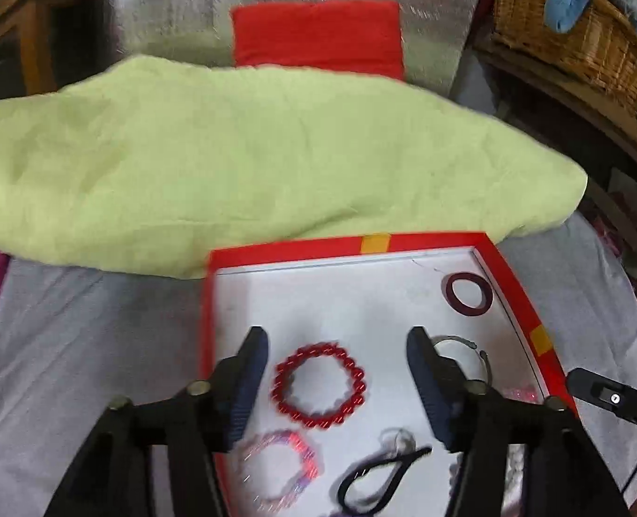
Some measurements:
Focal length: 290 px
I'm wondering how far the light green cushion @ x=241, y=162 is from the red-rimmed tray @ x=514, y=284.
~0.26 meters
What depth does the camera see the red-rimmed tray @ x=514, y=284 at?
It's 0.22 meters away.
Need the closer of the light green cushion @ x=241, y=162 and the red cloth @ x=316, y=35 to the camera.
The light green cushion, it seems.
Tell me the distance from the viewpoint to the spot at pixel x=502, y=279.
Its depth is about 0.24 meters.
